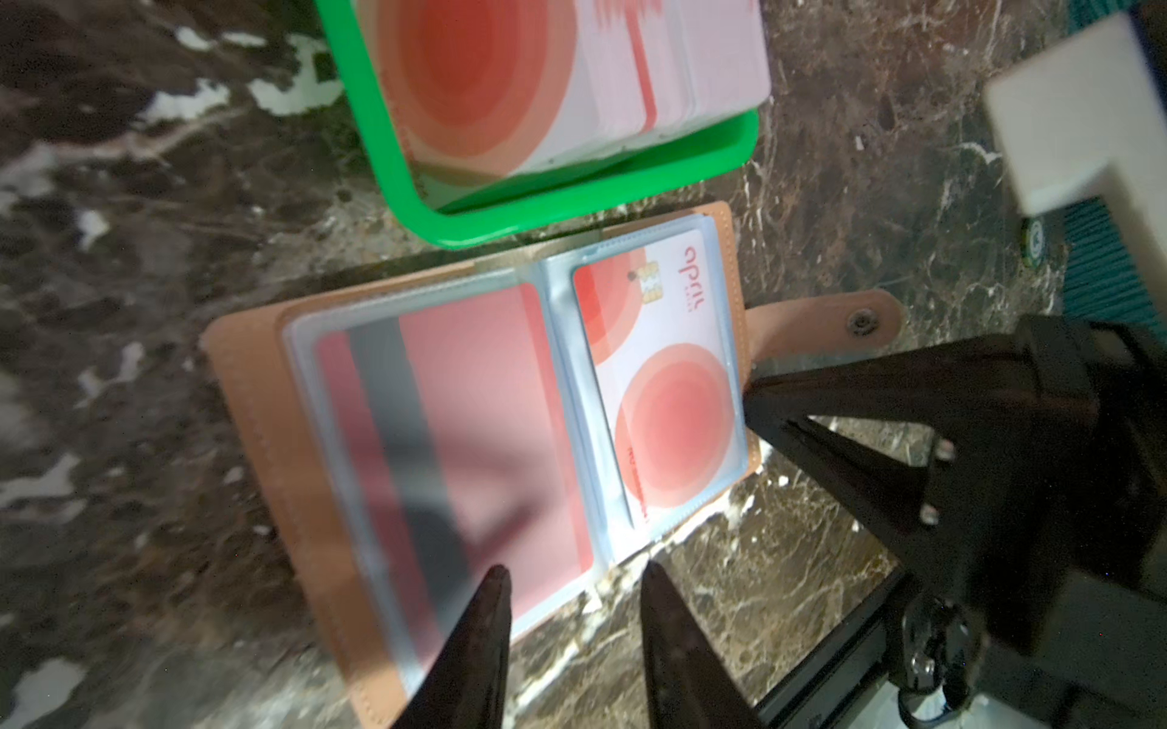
(1) What's the physical length of the white card located at (669,403)? A rough figure will do.
Solution: Approx. 8 cm.
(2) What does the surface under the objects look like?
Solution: Dark brown marble with white veins
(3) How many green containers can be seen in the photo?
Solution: One
(4) closer to camera: the reddish card located at (481,427) or the white card located at (669,403)?
Solution: The reddish card.
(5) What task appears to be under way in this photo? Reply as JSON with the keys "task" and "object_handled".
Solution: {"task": "putting cards into or taking them out of a holder", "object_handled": "card holder"}
